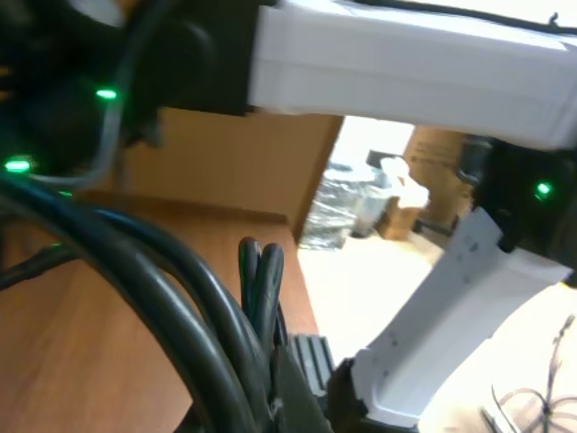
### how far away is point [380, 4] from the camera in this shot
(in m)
It's 0.226 m away.

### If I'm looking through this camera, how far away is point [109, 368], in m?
0.531 m, roughly.

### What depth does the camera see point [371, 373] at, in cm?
Looks like 38.1 cm.

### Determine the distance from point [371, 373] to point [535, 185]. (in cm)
That's roughly 20.7 cm.

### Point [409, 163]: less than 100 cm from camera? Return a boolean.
False

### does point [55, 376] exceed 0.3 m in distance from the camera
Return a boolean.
True

